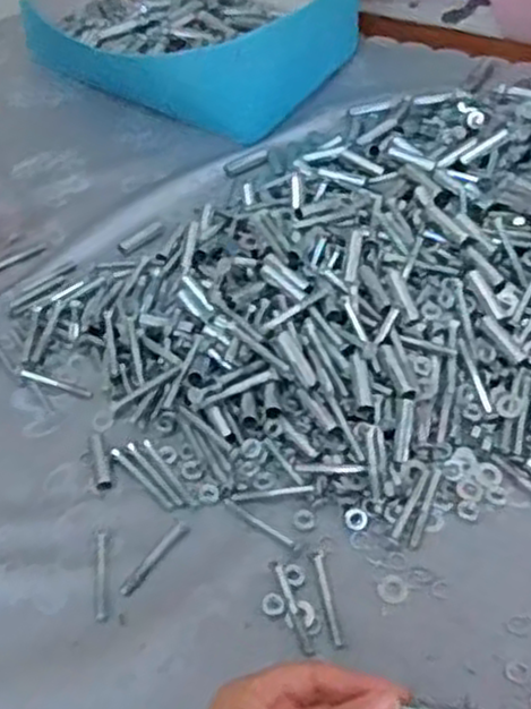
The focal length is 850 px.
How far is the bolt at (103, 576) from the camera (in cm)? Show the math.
Edges: (102, 531), (102, 622)
True span ≈ 5.4 cm
Apparent span = 622 - 531 = 91 px
Distance = focal length * true span / apparent span = 850 * 5.4 / 91 = 50.4 cm
